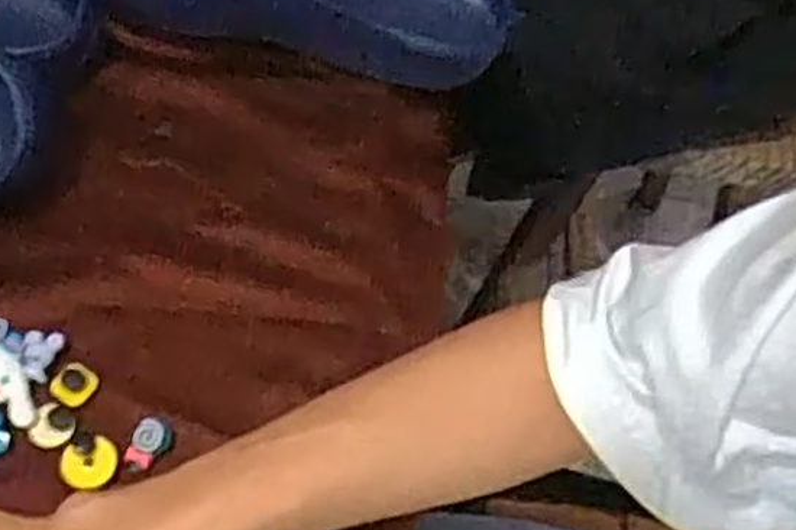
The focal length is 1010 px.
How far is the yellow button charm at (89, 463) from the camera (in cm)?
45.5
